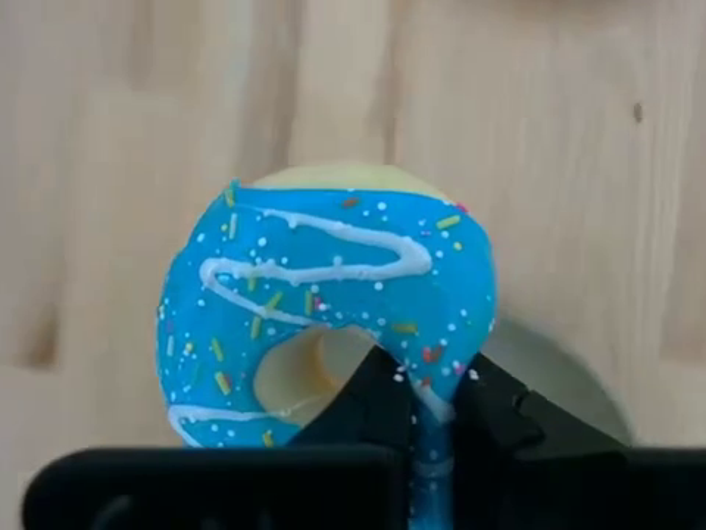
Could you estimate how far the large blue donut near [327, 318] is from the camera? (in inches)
3.7 in
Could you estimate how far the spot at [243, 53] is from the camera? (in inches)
8.8 in
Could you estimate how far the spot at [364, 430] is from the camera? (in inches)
2.4 in
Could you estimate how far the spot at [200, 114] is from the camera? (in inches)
8.8 in
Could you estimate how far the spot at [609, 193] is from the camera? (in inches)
8.8 in
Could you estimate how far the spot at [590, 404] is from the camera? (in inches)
8.8 in
